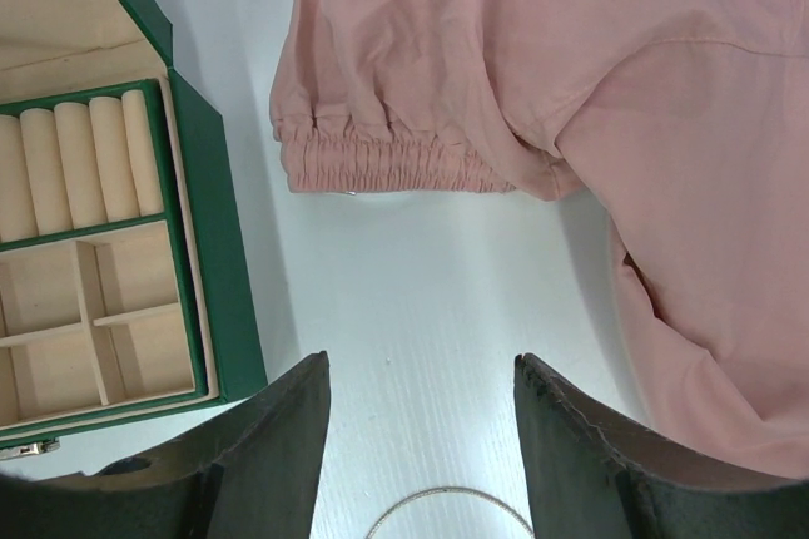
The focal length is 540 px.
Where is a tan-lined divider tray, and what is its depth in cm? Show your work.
Location: (46, 325)
Edges: (15, 251), (47, 416)
Size in pixels = sqrt((47 - 15)**2 + (416 - 251)**2) = 168 px
Actual size ~ 8.4 cm
Distance = focal length * actual size / size in pixels = 540 * 8.4 / 168 = 27.0 cm
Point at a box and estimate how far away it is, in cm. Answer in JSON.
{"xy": [79, 320], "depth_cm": 27.1}
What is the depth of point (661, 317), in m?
0.254
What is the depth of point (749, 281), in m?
0.250
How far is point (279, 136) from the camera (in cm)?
29.8
